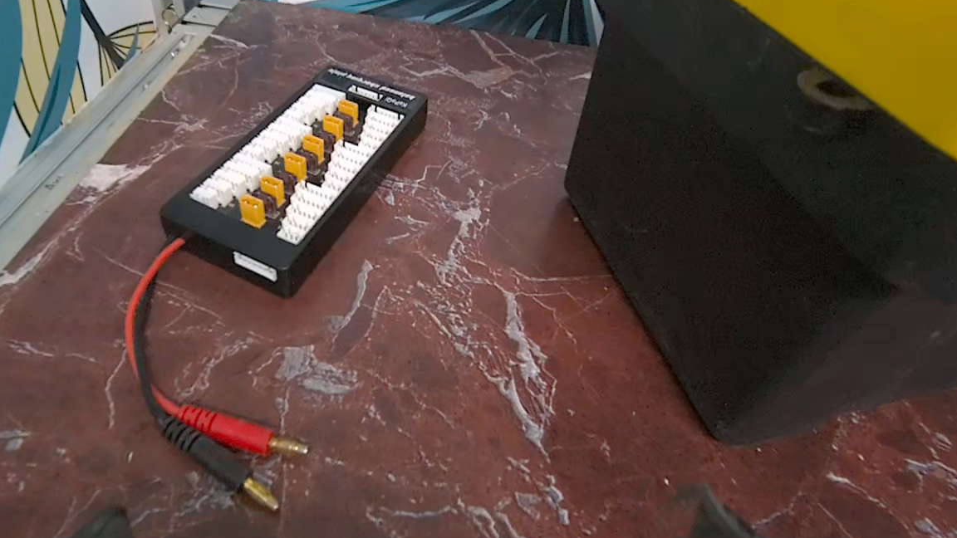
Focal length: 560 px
The straight-line distance between the gripper tips and the black connector board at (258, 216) is 17.0 cm.
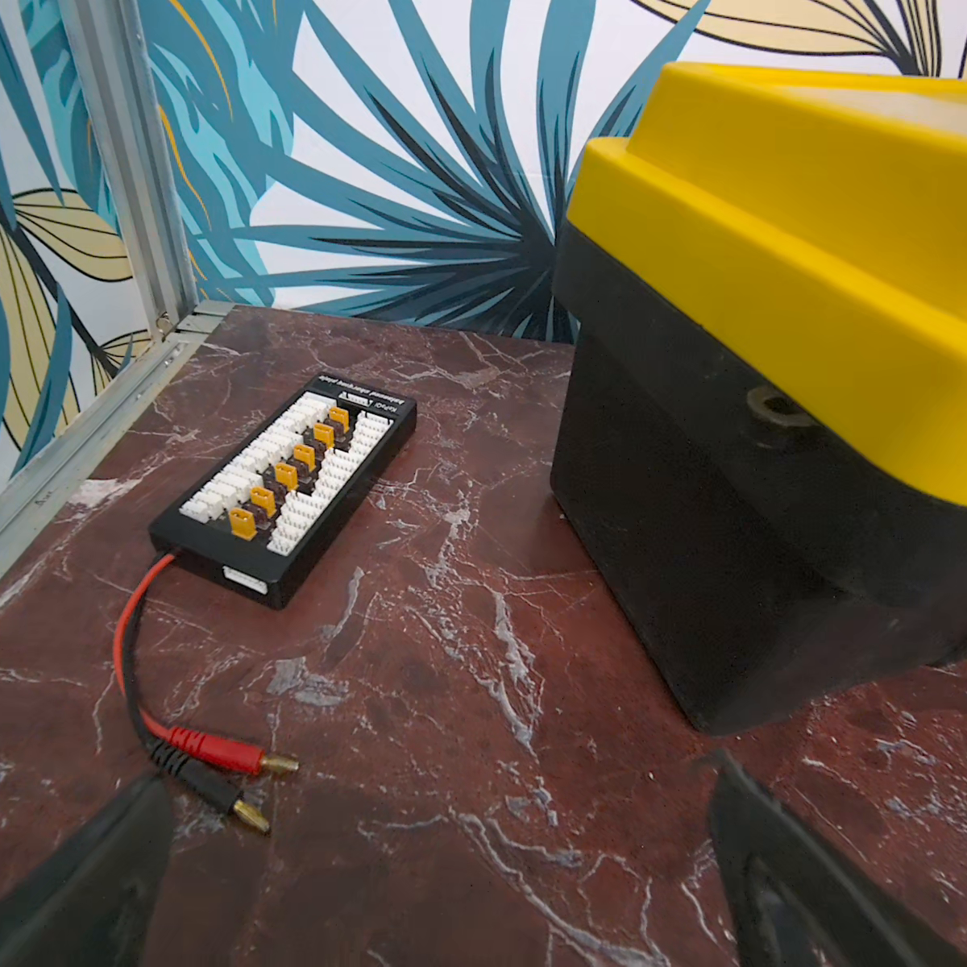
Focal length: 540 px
The straight-line distance between the gripper tips and the black connector board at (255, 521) is 17.6 cm.
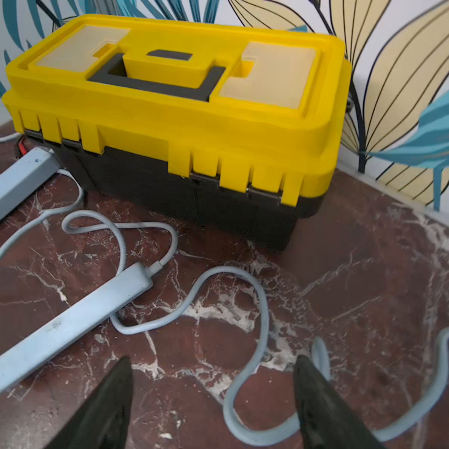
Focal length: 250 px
The straight-line distance between the gripper tips and the yellow toolbox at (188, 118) is 17.8 cm.
